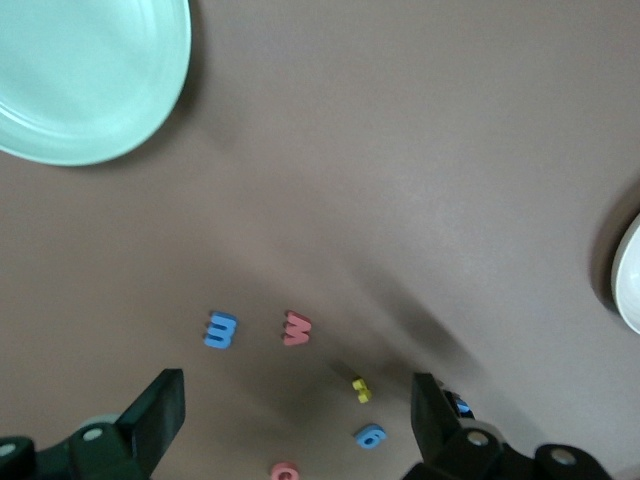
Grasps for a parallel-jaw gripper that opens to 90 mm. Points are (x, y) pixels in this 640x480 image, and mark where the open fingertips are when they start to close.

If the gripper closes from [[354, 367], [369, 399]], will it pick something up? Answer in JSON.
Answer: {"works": true}

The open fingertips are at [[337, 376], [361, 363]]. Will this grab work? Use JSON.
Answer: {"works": false, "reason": "misses"}

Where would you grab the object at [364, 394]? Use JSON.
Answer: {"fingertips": [[347, 391], [372, 378]]}

